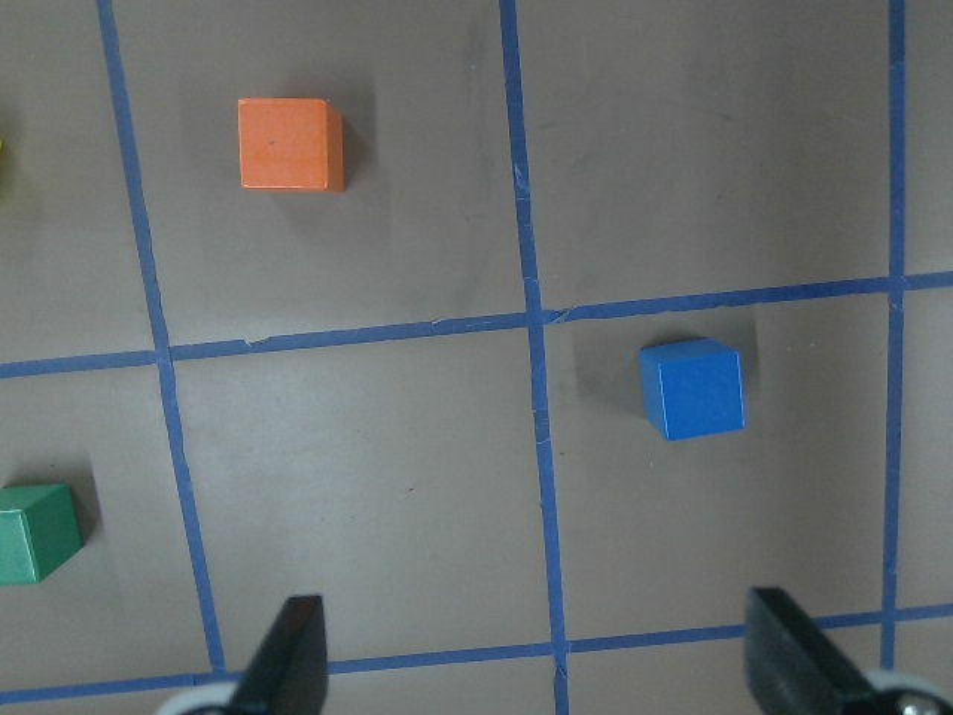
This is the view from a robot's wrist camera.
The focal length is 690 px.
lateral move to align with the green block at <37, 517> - left 29.1cm
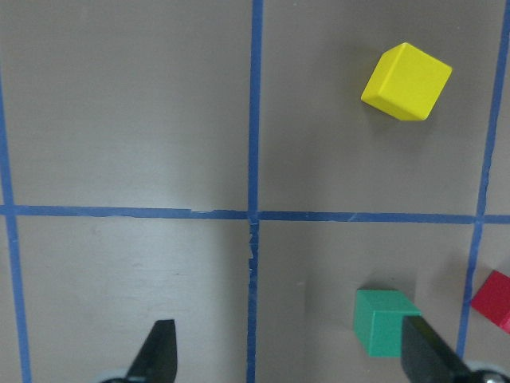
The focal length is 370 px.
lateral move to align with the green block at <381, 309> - right 10.6cm
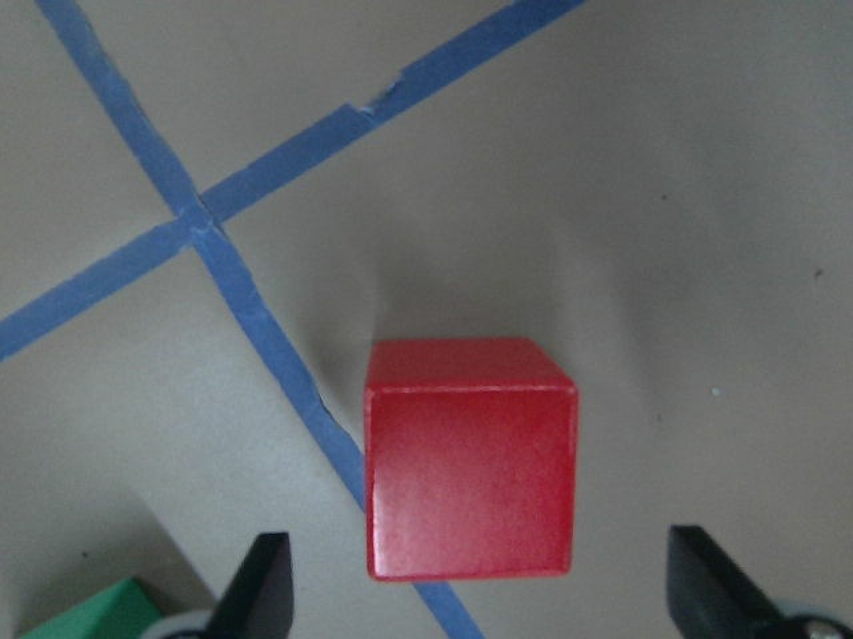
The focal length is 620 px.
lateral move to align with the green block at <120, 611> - left 10.3cm
